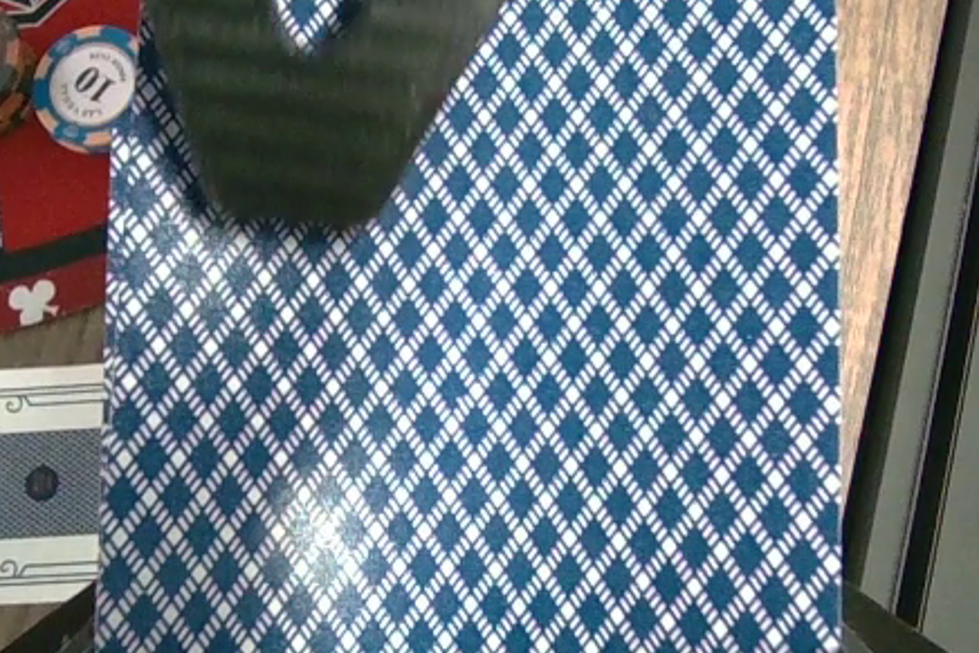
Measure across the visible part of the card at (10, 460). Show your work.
Physical size ~ 6.3 cm
Edge pixels: (4, 601), (15, 370)
Size in pixels = sqrt((15 - 4)**2 + (601 - 370)**2) = 231 px
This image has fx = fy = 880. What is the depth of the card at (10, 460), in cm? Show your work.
Distance from the camera = focal length * physical size / size in pixels = 880 * 6.3 / 231 = 24.0 cm
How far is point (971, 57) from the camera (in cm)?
27.6
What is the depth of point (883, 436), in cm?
25.6
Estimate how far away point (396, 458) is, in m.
0.072
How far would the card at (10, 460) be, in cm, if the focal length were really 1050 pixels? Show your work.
Distance from the camera = focal length * physical size / size in pixels = 1050 * 6.3 / 231 = 28.6 cm
